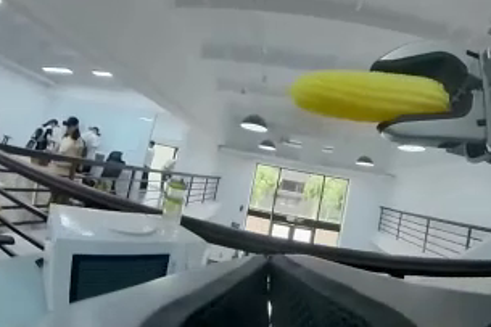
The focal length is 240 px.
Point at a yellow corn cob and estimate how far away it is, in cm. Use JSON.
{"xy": [346, 95], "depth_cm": 20.7}
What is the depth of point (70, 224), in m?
0.525
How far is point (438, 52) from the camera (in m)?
0.208
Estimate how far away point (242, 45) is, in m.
4.597
